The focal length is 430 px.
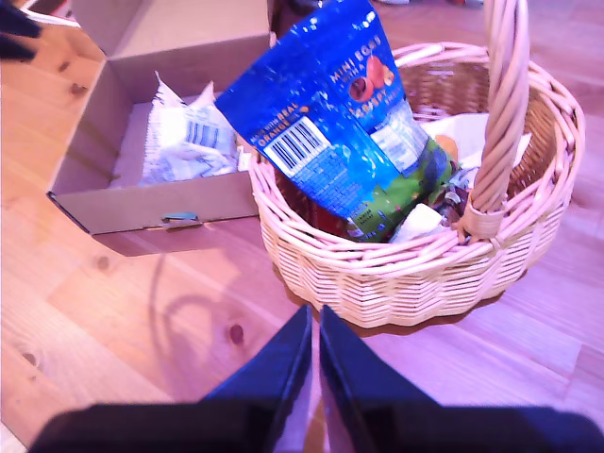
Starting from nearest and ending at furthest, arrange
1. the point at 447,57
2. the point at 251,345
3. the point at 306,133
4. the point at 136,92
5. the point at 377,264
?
the point at 377,264, the point at 306,133, the point at 447,57, the point at 251,345, the point at 136,92

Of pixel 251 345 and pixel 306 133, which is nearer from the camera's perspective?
pixel 306 133

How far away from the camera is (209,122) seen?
1.326 feet

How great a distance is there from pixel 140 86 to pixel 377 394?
529 millimetres

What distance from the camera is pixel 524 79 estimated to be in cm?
14.6

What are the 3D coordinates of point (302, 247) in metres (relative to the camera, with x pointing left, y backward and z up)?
(0.003, -0.242, -0.011)

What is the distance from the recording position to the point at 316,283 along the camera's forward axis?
26.7 cm

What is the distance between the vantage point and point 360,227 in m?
0.290

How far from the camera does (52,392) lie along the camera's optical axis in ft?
1.126

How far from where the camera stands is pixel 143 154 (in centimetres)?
48.6

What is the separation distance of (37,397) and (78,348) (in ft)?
0.151

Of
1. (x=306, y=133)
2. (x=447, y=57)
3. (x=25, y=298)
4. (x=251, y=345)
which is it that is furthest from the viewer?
(x=25, y=298)

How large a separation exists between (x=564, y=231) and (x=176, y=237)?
34.6 cm

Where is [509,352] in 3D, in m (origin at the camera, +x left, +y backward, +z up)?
(-0.144, -0.308, -0.089)

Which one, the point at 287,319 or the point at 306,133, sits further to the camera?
the point at 287,319

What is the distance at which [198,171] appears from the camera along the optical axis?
1.338ft

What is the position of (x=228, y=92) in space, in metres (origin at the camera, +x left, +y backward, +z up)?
(0.049, -0.262, 0.083)

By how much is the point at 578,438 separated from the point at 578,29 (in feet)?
1.925

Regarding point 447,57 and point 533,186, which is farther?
point 447,57

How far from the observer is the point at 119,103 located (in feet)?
1.649

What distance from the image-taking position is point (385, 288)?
0.254 m

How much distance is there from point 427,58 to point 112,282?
0.331 metres

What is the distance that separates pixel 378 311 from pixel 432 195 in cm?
8.4
